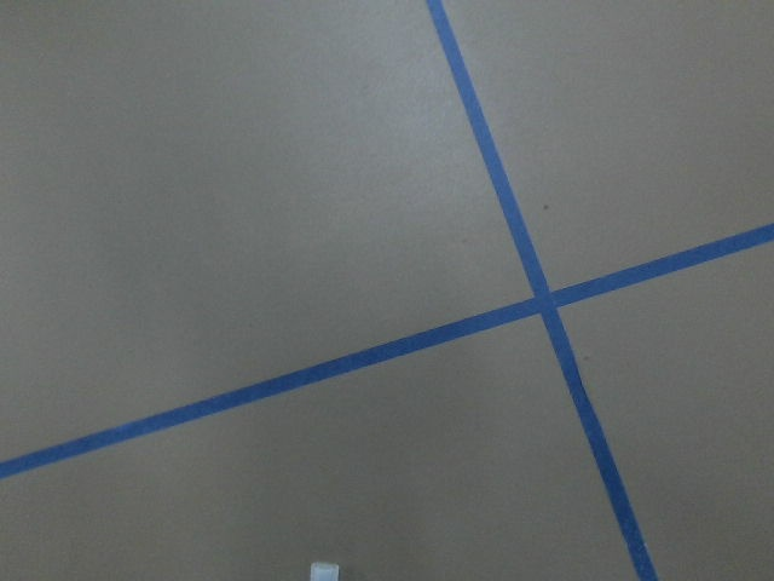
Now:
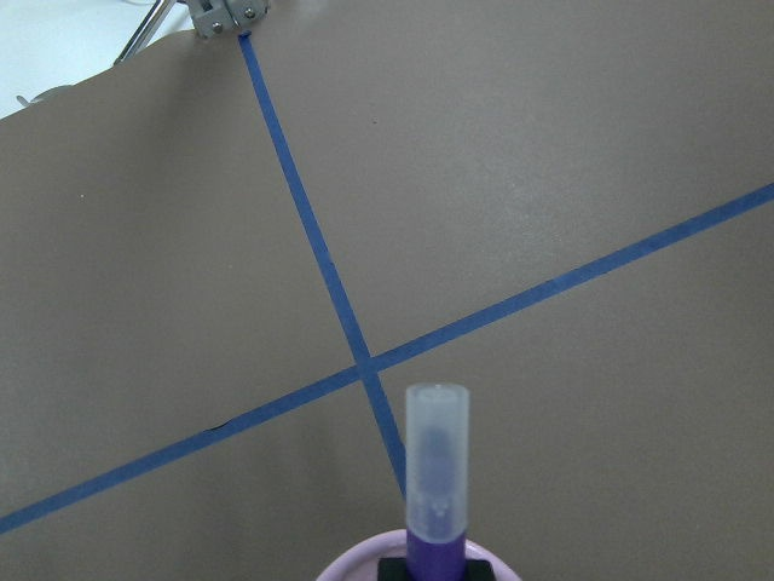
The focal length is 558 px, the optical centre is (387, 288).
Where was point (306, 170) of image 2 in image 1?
out of view
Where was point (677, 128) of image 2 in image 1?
[283, 270]
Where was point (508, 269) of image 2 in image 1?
[83, 406]
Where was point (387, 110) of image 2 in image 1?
[13, 172]
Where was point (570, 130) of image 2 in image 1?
[185, 246]
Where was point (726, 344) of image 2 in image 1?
[240, 522]
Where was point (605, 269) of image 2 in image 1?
[167, 424]
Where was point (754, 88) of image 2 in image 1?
[368, 235]
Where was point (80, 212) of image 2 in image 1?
out of view
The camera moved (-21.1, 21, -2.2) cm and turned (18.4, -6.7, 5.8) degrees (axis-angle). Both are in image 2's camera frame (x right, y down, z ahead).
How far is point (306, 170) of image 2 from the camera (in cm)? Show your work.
Match in image 1: out of view, so can't triangulate
Depth ~ 42.2 cm
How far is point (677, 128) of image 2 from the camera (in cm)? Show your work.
Match in image 1: (283, 270)
Lens distortion: small
Without the rotation = (283, 270) rotated by (-18.4, 6.7, -5.8) degrees = (355, 460)
Shift in y = 460 - 128 = 332 px
Pixels from centre = 460 - 288 = 172 px
Depth = (focal length * move down - pixels from centre * move ahead) / shift = (558 * 21 - 172 * (-2.2)) / 332 = (11718 - (-378.4)) / 332 = 12096.4 / 332 = 36.4 cm
